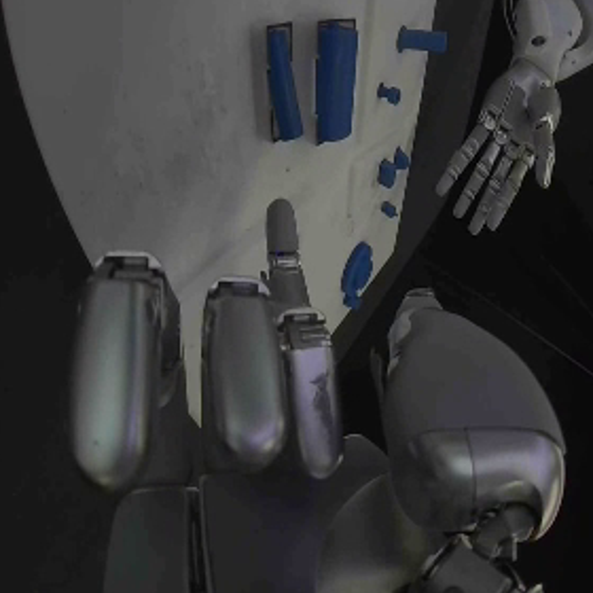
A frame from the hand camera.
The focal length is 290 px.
What's the distance from my viewpoint to the spot at (x=350, y=265)? Reply in plain English.
From where the picture was taken, the spot at (x=350, y=265) is about 34.9 cm away.
Say whether the spot at (x=314, y=176) is located less than 31 cm from the camera that shot this.
yes
The spot at (x=428, y=229) — depth? Reply in plain English.
The camera is separated from the spot at (x=428, y=229) by 68.4 cm.
